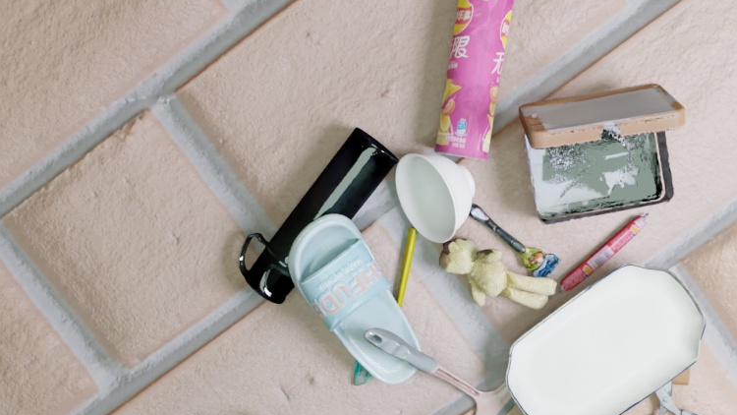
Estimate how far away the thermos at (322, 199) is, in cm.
115.0
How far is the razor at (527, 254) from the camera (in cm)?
117.8
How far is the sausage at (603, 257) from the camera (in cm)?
118.1
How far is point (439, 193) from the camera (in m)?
1.109
